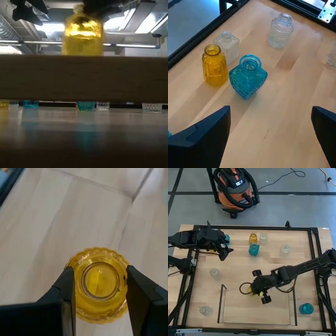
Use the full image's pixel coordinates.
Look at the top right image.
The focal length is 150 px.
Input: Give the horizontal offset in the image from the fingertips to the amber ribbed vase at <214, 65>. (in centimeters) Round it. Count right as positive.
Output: -11
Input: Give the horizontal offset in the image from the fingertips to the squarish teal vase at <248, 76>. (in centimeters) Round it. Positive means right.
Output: -3
